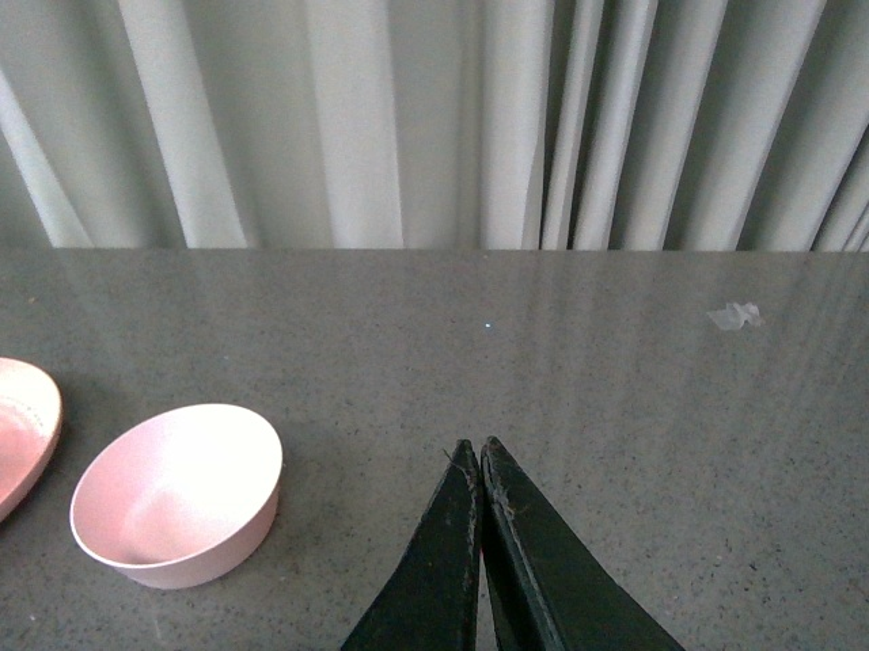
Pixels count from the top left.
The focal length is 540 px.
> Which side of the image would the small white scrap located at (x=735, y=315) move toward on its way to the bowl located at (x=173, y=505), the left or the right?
left
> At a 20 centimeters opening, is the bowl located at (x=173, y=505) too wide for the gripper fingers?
no
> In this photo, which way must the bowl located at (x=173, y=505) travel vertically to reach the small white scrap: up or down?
up
